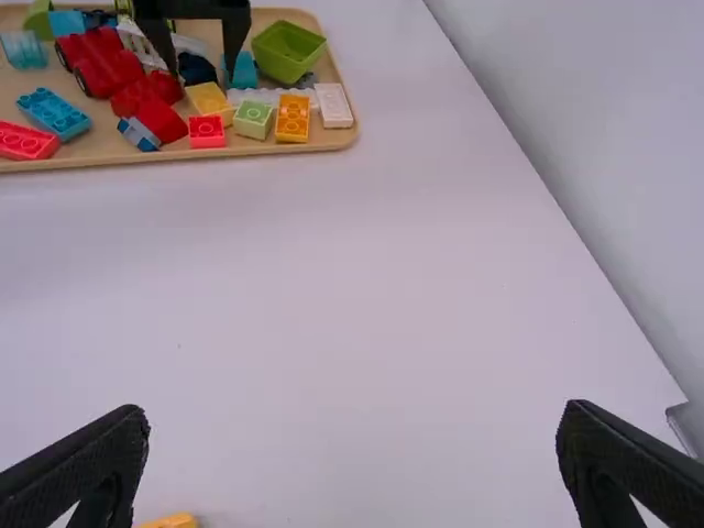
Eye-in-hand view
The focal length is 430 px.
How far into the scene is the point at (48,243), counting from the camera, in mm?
346
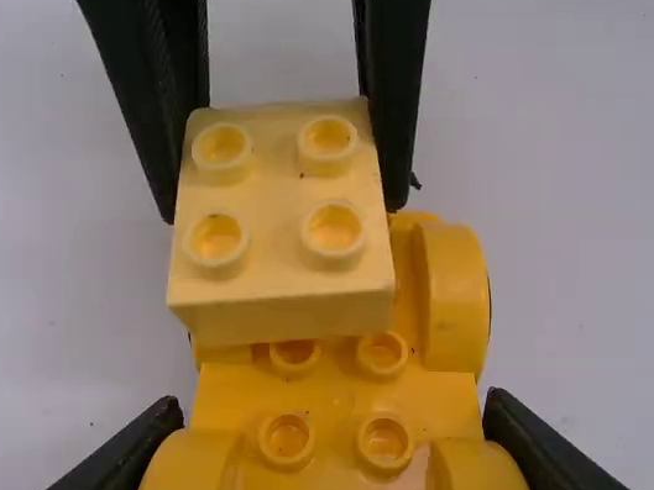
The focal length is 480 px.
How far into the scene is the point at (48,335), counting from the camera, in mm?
122
